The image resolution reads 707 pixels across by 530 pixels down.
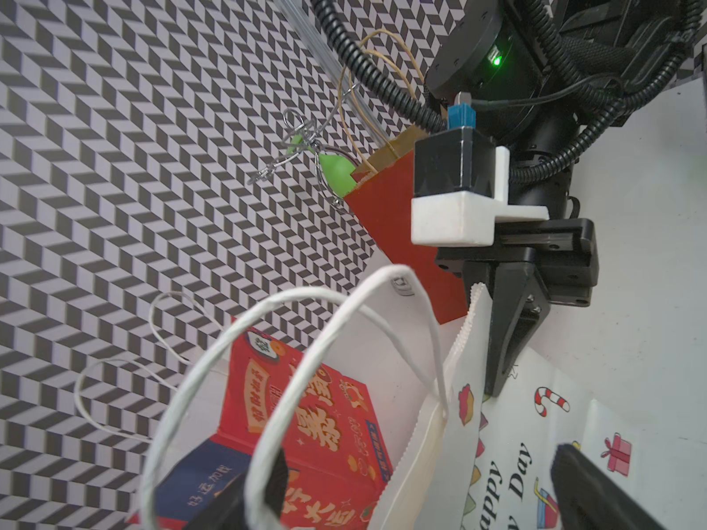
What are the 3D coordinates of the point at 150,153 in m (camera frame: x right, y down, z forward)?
(-0.325, -0.169, 0.573)

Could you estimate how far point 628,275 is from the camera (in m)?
0.323

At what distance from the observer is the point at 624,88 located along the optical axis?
0.166 metres

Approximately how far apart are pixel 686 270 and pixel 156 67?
0.833 meters

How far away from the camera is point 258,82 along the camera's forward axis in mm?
707

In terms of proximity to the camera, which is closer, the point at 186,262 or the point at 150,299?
the point at 150,299

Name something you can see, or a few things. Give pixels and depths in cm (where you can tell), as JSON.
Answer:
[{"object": "white cord handles", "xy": [312, 361]}, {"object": "bag", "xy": [529, 435], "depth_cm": 17.8}]

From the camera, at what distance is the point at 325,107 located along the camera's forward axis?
32.10 inches

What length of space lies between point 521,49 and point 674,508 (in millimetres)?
358

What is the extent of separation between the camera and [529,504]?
16.4 centimetres

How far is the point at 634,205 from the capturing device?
0.371m

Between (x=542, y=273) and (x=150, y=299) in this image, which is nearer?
(x=542, y=273)

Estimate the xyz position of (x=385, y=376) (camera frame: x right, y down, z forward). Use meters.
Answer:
(0.059, 0.186, 0.510)

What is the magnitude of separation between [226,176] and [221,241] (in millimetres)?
123

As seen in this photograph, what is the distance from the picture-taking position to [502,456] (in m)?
0.167

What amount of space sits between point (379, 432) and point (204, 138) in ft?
1.918

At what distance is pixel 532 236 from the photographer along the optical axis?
0.541 ft

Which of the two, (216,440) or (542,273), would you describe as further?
(216,440)
